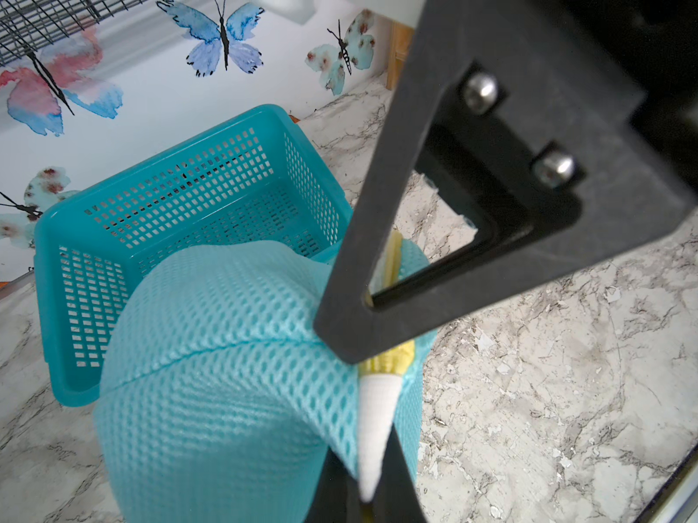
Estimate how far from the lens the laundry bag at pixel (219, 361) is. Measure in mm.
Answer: about 79 mm
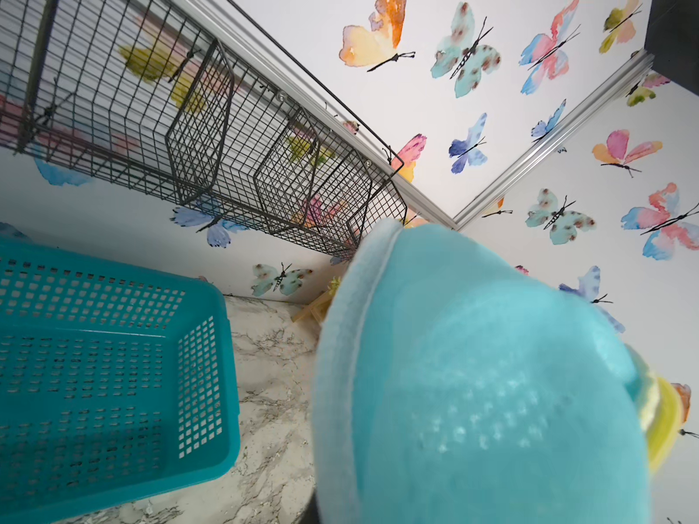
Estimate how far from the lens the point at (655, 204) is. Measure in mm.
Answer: about 560 mm
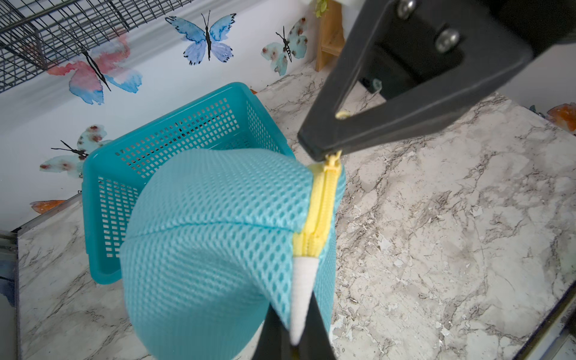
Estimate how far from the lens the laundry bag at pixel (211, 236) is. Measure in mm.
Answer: about 78 mm
